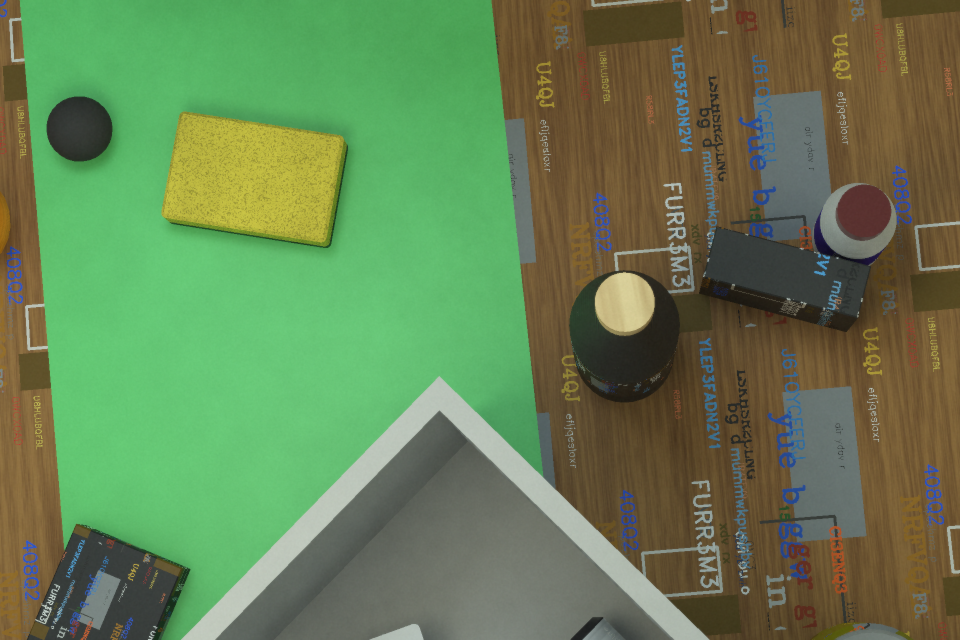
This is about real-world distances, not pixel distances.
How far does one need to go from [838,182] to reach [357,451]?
0.33 metres

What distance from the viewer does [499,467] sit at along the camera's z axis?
114.8 cm

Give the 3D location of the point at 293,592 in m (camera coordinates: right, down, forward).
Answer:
(-0.103, 0.150, 1.256)

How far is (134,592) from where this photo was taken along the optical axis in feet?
4.41

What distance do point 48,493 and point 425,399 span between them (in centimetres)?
33.4

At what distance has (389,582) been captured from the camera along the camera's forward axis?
136.1 cm

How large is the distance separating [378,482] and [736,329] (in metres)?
0.29

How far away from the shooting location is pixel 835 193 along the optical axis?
1.31m

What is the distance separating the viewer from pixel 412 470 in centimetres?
126.0

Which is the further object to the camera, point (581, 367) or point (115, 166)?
point (115, 166)

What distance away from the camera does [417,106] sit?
4.590ft

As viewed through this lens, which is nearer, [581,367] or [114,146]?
[581,367]

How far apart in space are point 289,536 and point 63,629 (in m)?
0.26

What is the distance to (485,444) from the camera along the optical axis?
3.773ft

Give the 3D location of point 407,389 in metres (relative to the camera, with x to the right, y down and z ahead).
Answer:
(-0.044, 0.042, 1.378)

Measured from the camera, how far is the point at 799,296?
51.26 inches

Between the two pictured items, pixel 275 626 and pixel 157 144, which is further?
pixel 157 144
